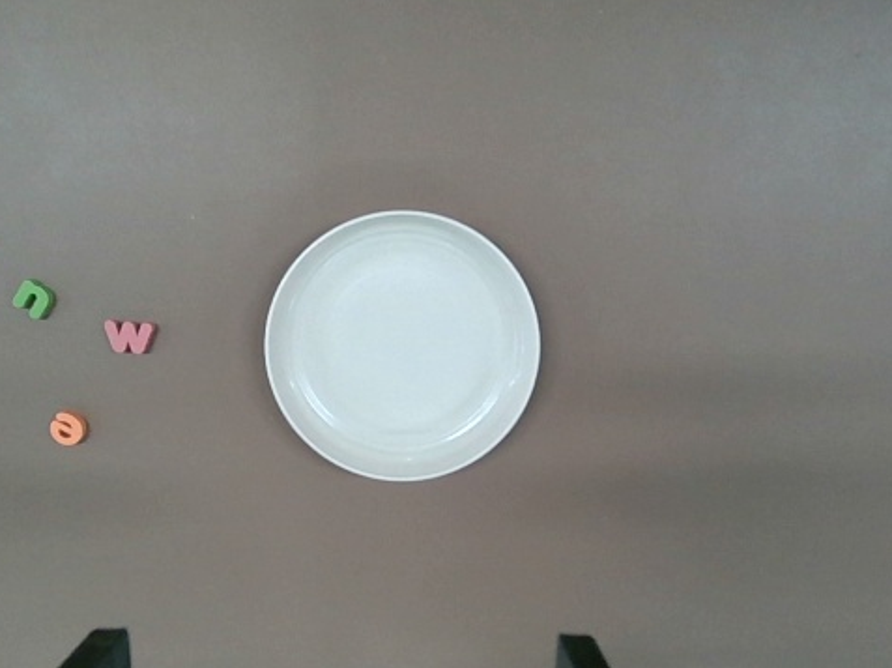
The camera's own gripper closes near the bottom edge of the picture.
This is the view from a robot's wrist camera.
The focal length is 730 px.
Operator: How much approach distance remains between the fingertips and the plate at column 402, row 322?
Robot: approx. 15.2in
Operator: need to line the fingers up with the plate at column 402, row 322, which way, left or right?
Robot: right
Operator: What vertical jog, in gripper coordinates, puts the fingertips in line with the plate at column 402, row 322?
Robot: up 2.5in
